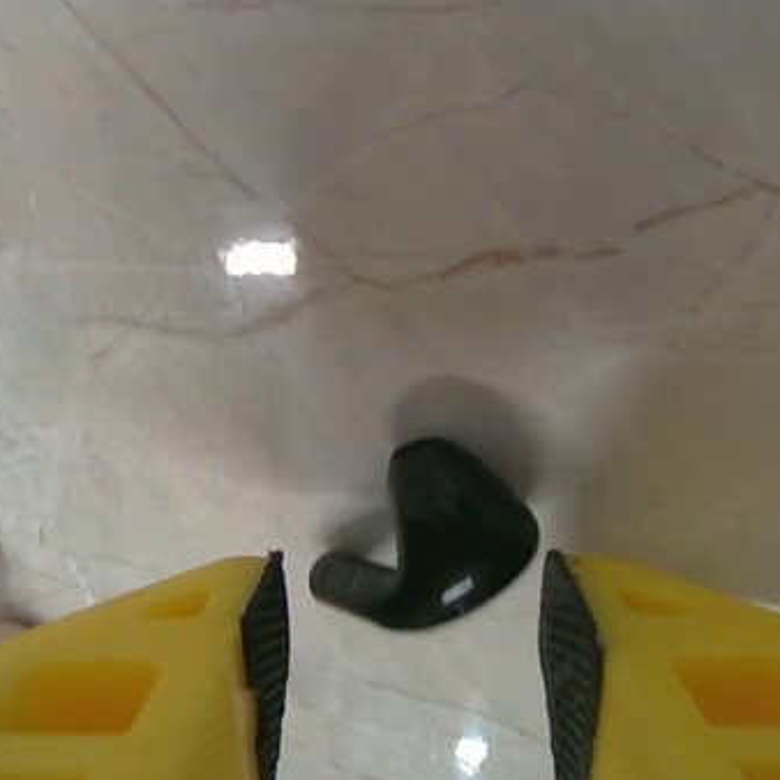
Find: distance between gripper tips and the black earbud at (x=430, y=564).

0.2in

